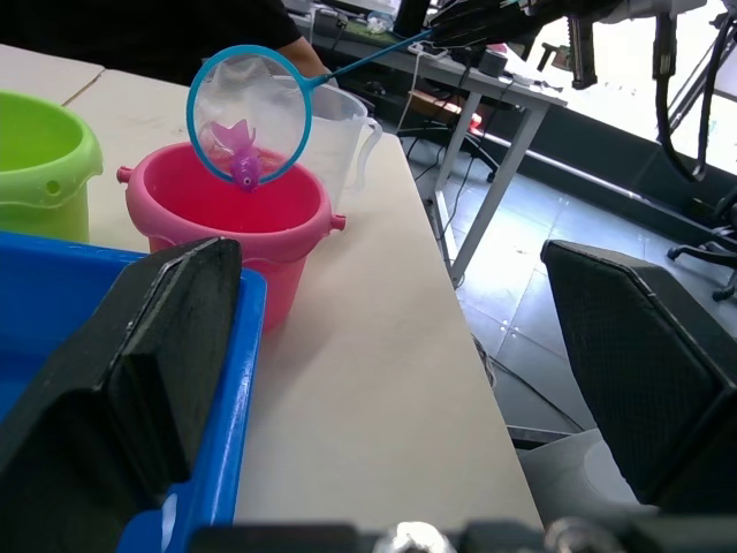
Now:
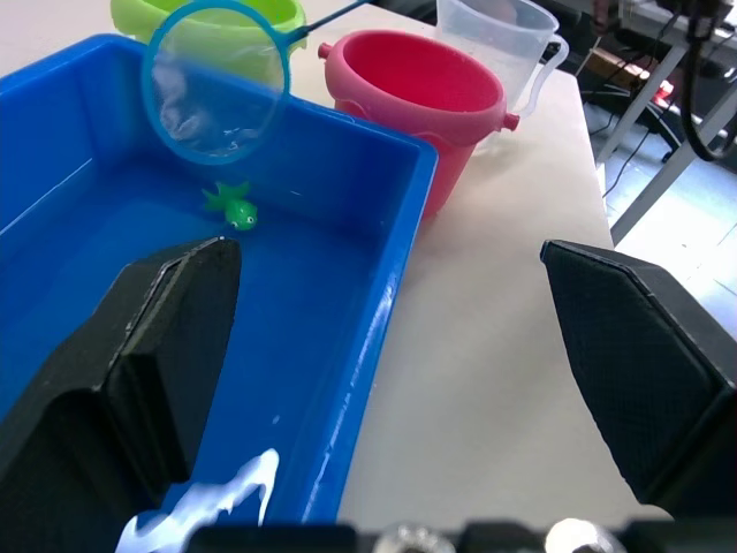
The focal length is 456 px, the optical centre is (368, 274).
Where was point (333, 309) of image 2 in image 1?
hidden
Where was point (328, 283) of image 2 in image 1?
hidden
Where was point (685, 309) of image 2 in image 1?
on the gripper
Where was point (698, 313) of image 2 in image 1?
on the gripper
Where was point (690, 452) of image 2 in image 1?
on the gripper
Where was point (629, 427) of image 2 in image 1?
on the gripper
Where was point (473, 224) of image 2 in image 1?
[326, 316]
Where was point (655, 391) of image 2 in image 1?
on the gripper
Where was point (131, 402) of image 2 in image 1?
on the gripper
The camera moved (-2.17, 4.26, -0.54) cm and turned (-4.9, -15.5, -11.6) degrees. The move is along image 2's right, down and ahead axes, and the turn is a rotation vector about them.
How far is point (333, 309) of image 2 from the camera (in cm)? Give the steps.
Same point in image 1: hidden, so can't triangulate
Depth by eye ≈ 23.5 cm
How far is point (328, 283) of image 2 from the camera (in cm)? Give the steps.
Same point in image 1: hidden, so can't triangulate
Depth by eye ≈ 24.5 cm
